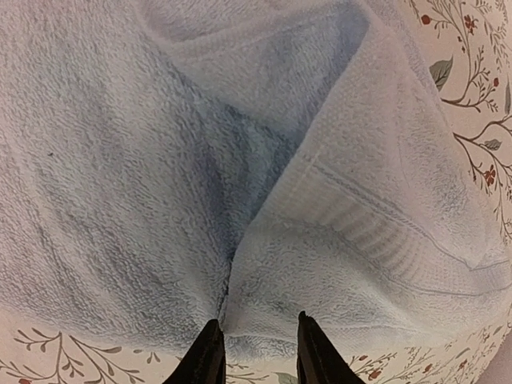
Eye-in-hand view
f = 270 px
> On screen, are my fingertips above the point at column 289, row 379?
Yep
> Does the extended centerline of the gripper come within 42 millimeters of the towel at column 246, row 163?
Nope
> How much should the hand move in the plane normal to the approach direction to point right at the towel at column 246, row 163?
Left by 5 millimeters, up by 54 millimeters
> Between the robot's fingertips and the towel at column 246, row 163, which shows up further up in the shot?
The towel at column 246, row 163
